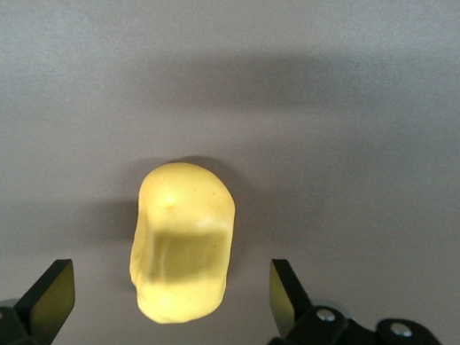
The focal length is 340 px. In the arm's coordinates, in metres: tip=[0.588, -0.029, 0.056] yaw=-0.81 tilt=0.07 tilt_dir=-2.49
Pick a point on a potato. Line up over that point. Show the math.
Potato: at (183, 246)
Going straight down, the gripper lands at: (173, 278)
Offset right in the image ≈ 0.006 m
Offset up in the image ≈ 0.016 m
Image right, in the arm's axes = (cos(yaw), sin(yaw)) = (cos(-0.81), sin(-0.81)) = (0.689, -0.724)
Image up, in the arm's axes = (-sin(yaw), cos(yaw)) = (0.724, 0.689)
Move = offset right × image right + offset up × image up = 0.006 × (0.689, -0.724) + 0.016 × (0.724, 0.689) = (0.016, 0.007) m
New position = tip + move = (0.588, -0.029) + (0.016, 0.007) = (0.604, -0.022) m
Distance to move = √(0.016² + 0.007²) = 0.017 m
Lined up already (within 0.02 m)? 0.017 < 0.02, so yes
